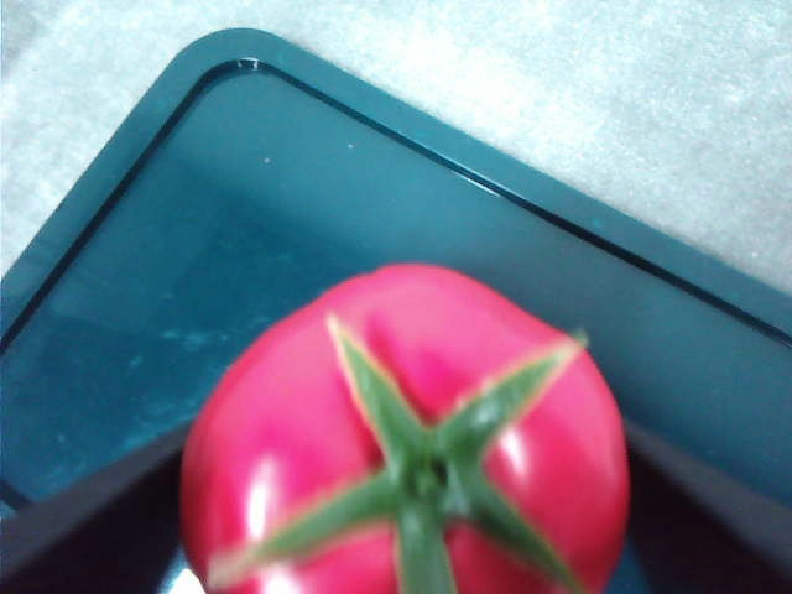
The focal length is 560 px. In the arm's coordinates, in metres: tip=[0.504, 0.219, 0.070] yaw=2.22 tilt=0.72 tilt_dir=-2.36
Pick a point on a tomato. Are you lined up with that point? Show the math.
Tomato: at (411, 438)
Going straight down, the gripper lands at: (410, 429)
Gap right in the image ≈ 0.004 m
Gap up in the image ≈ -0.006 m
Image right, in the arm's axes = (cos(yaw), sin(yaw)) = (cos(2.22), sin(2.22)) = (-0.605, 0.797)
Image up, in the arm's axes = (-sin(yaw), cos(yaw)) = (-0.797, -0.605)
Move = gap right · image right + gap up · image up = 0.004 · (-0.605, 0.797) + (-0.006) · (-0.797, -0.605) = (0.002, 0.007) m
New position = tip + move = (0.504, 0.219) + (0.002, 0.007) = (0.506, 0.226) m
Length of the move = √(0.002² + 0.007²) = 0.007 m
Lined up (within 0.02 m)? 0.007 < 0.02, so yes
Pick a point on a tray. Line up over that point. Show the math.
Tray: at (262, 178)
Going straight down, the gripper lands at: (410, 429)
Gap right in the image ≈ -0.047 m
Gap up in the image ≈ 0.076 m
Image right, in the arm's axes = (cos(yaw), sin(yaw)) = (cos(2.22), sin(2.22)) = (-0.605, 0.797)
Image up, in the arm's axes = (-sin(yaw), cos(yaw)) = (-0.797, -0.605)
Move = gap right · image right + gap up · image up = -0.047 · (-0.605, 0.797) + 0.076 · (-0.797, -0.605) = (-0.032, -0.083) m
New position = tip + move = (0.504, 0.219) + (-0.032, -0.083) = (0.472, 0.136) m
Length of the move = √((-0.032)² + (-0.083)²) = 0.089 m
Lined up before the move (within 0.02 m)? 0.089 ≥ 0.02, so no
